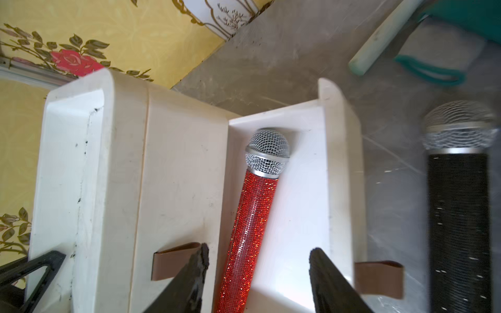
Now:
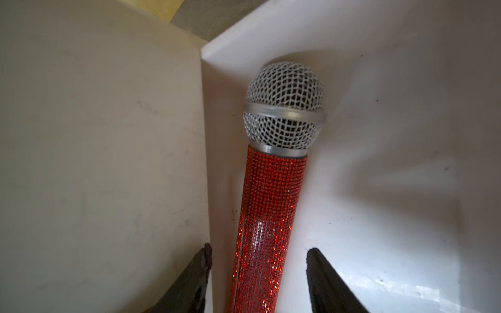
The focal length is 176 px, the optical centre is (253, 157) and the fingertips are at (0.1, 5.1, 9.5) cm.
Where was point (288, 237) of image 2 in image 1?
[264, 226]
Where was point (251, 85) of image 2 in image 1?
[250, 139]
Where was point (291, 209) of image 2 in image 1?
[267, 209]
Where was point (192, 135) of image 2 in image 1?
[220, 161]
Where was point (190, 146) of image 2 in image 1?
[218, 166]
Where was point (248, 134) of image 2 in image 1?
[247, 163]
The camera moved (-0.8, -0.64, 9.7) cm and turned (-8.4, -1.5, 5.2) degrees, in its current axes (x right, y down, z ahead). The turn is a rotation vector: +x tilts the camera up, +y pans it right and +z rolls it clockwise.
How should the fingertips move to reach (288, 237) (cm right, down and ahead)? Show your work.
In image 1: (264, 226)
Lens distortion: small, but non-square pixels can throw off triangulation
Depth by eye ≈ 13.2 cm
Right of the camera ≈ 2.6 cm
Down from the camera ≈ 5.6 cm
From the fingertips = (right, down, depth) − fingertips = (2.6, 5.6, 13.2) − (0.1, 5.1, 9.5) = (2.5, 0.5, 3.7) cm
Between the fingers? no
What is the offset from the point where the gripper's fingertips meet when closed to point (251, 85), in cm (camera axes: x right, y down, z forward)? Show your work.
In image 1: (250, 139)
Lens distortion: small, but non-square pixels can throw off triangulation
Depth by eye ≈ 11.0 cm
Right of the camera ≈ -0.2 cm
Down from the camera ≈ -4.2 cm
From the fingertips = (right, down, depth) − fingertips = (-0.2, -4.2, 11.0) − (0.1, 5.1, 9.5) = (-0.3, -9.3, 1.5) cm
Between the fingers? no
